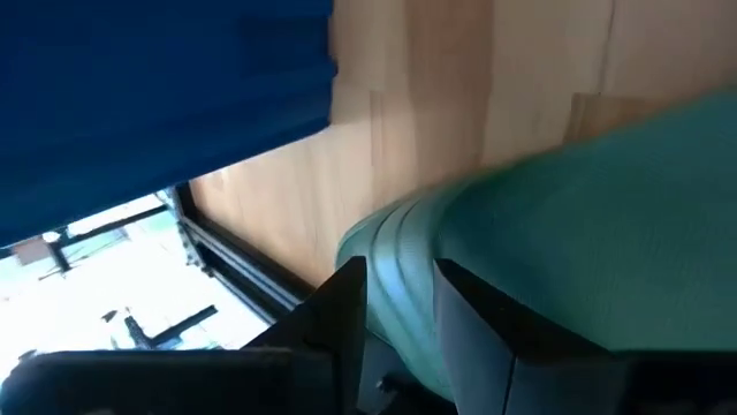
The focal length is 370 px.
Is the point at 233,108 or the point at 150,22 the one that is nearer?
the point at 150,22

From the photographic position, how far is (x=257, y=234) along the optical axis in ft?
1.245

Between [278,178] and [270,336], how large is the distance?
0.256m

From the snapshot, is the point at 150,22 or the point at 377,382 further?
the point at 377,382

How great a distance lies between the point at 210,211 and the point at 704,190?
45.7 cm

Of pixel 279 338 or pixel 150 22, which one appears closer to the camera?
pixel 279 338

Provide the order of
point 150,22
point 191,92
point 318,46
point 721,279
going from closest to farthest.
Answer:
1. point 721,279
2. point 150,22
3. point 191,92
4. point 318,46

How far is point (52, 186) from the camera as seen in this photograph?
128mm

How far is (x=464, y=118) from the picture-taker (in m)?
0.166

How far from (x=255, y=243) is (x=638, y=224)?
1.127 ft

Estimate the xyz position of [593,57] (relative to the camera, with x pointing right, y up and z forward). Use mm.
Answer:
(76, 52, 126)

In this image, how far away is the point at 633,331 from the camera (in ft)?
0.425

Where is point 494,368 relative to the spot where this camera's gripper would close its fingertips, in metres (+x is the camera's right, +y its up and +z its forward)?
(0.012, -0.009, -0.043)

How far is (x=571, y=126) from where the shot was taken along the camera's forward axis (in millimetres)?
138

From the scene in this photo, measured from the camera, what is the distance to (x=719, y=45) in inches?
4.14

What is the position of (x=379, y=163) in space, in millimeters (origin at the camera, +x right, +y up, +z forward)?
(5, 27, 213)

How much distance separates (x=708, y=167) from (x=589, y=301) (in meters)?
0.057

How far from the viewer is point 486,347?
2.73 inches

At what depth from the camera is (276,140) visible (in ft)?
0.653

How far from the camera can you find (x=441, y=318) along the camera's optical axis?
0.095 m

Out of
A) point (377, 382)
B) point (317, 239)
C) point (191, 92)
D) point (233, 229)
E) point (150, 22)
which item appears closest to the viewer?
point (150, 22)

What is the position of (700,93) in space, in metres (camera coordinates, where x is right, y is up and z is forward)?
(0.099, 0.035, 0.111)

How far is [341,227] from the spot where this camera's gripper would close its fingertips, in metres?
0.159

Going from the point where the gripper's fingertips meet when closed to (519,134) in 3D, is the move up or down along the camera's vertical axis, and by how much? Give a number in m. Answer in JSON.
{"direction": "up", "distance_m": 0.050}

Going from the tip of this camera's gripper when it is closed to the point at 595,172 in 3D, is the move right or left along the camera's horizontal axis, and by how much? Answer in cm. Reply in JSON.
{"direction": "right", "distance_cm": 6.4}

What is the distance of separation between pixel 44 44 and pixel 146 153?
0.046 m

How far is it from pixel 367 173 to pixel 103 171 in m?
0.131
